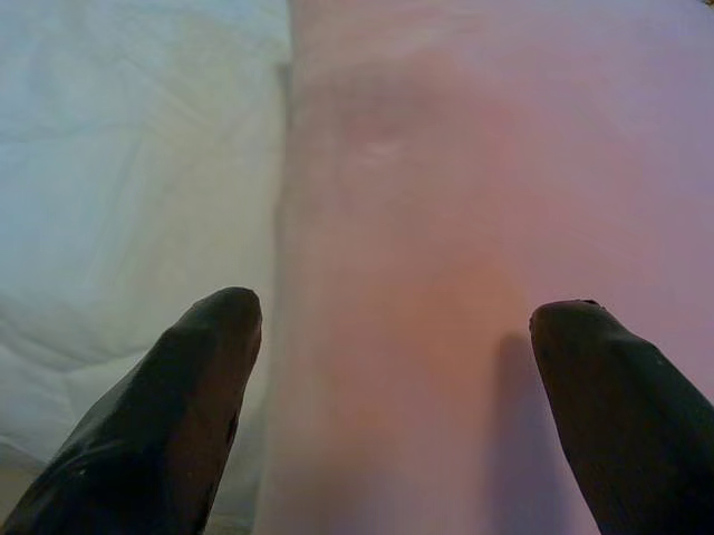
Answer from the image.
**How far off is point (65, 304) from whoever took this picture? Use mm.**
232 mm

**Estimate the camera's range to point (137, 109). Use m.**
0.279 m

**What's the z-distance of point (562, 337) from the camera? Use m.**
0.089 m

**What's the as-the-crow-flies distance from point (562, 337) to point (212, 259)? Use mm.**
210 mm

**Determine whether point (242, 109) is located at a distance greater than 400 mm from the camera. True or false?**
False

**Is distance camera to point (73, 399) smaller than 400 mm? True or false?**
True

